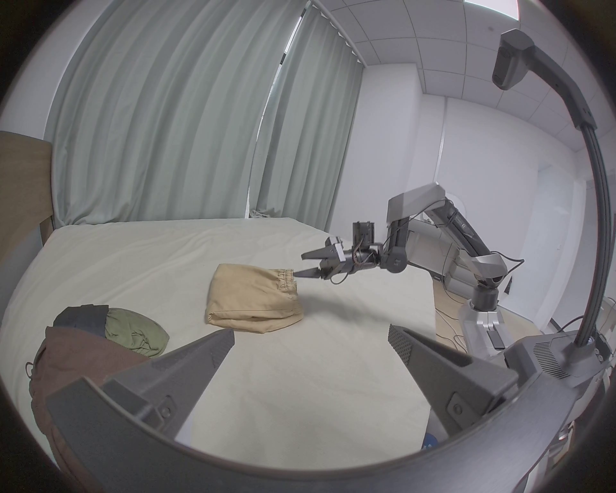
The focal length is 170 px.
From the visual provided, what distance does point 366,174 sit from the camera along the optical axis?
2060mm

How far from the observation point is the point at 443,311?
1.392m

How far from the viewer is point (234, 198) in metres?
1.277

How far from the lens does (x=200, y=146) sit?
0.896 m

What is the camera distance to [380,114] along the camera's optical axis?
70.28 inches

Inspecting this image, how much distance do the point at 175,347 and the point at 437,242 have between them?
2893 millimetres

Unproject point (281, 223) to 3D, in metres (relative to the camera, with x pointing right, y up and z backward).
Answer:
(-0.242, 0.213, -1.508)

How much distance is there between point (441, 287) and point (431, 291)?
1.757 meters

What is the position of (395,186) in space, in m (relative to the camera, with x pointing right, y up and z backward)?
(1.126, 0.774, -1.923)

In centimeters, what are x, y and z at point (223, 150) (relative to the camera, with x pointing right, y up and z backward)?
(-61.7, 70.5, -103.8)

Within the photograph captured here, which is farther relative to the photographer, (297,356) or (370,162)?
(370,162)

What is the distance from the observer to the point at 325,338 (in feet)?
1.217

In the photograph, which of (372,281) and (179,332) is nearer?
(179,332)

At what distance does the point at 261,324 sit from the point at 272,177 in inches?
54.68

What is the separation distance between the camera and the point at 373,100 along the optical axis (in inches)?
69.95

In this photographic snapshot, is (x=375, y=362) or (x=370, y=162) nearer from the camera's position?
(x=375, y=362)

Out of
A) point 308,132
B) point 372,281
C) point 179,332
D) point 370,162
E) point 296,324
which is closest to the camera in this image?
point 179,332

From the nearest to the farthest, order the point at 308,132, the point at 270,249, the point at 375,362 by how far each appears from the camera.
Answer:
the point at 375,362
the point at 270,249
the point at 308,132

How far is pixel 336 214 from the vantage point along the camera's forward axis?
7.721ft

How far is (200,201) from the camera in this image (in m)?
1.073

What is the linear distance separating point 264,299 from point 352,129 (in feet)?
8.263

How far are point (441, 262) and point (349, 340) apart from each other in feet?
8.550

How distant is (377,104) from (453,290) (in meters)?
2.753
